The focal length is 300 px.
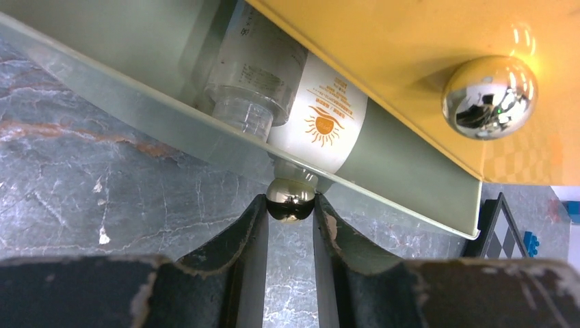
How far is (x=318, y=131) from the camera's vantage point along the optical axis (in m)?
0.138

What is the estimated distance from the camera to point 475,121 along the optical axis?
0.264ft

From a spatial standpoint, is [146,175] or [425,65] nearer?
[425,65]

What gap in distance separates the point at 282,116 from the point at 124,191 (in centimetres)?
9.0

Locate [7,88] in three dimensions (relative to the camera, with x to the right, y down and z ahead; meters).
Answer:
(-0.121, -0.032, 0.123)

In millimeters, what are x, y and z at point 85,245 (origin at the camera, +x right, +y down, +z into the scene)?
(-98, 38, 138)

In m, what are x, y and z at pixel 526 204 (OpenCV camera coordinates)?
(0.394, 0.068, 0.497)

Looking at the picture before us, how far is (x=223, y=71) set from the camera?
117 millimetres

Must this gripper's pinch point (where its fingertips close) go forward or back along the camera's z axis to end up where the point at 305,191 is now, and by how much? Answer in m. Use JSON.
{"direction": "back", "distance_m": 0.019}

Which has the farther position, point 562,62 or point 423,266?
point 562,62

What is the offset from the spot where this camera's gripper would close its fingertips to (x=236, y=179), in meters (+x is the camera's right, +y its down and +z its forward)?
(-0.034, -0.010, 0.033)

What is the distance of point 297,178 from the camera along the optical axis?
0.424 feet

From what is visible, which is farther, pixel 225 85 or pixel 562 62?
pixel 225 85

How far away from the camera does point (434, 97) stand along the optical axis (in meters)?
0.100

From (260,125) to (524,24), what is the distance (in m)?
0.086

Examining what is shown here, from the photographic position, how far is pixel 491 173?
15.3 centimetres

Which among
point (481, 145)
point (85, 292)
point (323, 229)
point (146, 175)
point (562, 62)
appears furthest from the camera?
point (146, 175)

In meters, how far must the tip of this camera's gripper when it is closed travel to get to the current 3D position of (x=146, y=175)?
0.077

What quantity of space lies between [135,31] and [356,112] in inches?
4.69

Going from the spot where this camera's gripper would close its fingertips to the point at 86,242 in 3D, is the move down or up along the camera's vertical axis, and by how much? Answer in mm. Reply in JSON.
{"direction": "down", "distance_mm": 18}

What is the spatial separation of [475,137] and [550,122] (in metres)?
0.036

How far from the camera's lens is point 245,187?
0.186 m

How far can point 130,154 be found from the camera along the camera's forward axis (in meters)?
0.149

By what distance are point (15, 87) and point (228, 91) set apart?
0.093 meters

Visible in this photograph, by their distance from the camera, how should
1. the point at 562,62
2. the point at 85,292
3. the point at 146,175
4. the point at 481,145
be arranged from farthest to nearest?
the point at 146,175, the point at 481,145, the point at 562,62, the point at 85,292

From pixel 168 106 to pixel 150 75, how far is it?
0.071 meters

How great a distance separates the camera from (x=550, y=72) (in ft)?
0.249
